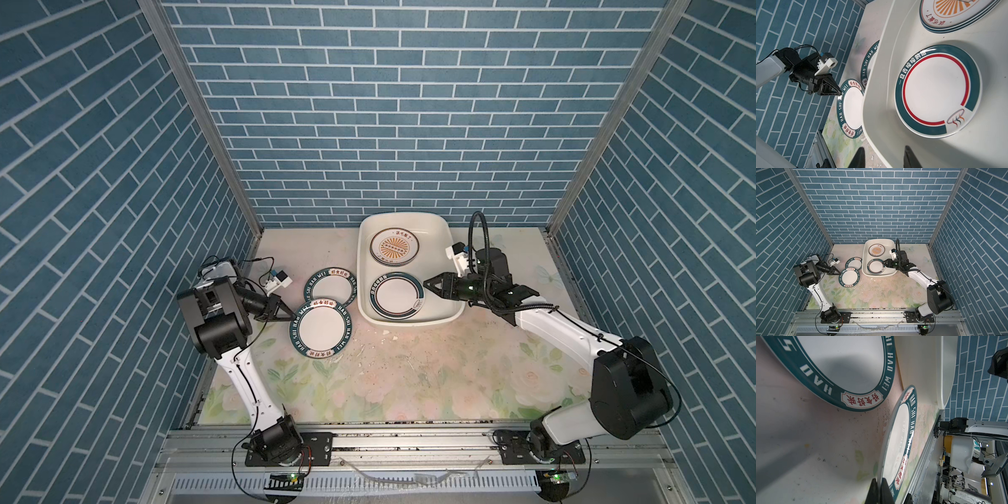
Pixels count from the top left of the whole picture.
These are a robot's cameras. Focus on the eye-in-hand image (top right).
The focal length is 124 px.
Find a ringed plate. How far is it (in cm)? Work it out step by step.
Position in the image: (937, 88)
Edge pixels: (938, 44), (938, 138)
Span in pixels = 138 - 44 = 94 px
Real span: about 17.3 cm
Depth = focal length * real span / span in pixels = 124 * 17.3 / 94 = 22.8 cm
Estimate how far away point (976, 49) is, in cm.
23.2
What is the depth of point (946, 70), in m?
0.248
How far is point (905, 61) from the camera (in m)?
0.343
